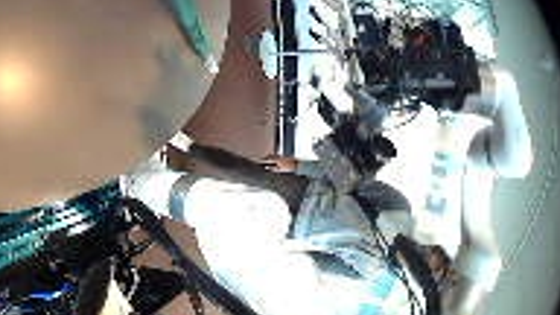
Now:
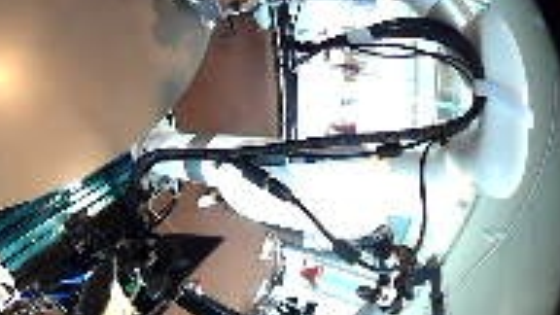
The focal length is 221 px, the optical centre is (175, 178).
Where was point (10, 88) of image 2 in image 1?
[12, 100]
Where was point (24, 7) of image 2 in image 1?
[40, 24]
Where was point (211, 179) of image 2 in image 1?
[192, 220]
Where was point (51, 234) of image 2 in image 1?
[27, 247]
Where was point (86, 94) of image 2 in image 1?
[83, 119]
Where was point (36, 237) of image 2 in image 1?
[12, 248]
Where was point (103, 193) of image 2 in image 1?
[85, 217]
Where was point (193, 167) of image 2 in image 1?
[176, 206]
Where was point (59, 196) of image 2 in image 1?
[42, 213]
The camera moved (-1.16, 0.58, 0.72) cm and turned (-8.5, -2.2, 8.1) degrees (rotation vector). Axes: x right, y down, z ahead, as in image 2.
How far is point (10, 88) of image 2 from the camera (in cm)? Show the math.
Match in image 1: (12, 100)
Lens distortion: too large to triangulate
Estimated depth ≈ 21.3 cm
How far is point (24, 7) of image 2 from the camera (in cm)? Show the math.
Match in image 1: (40, 24)
Lens distortion: too large to triangulate
Estimated depth ≈ 19.2 cm
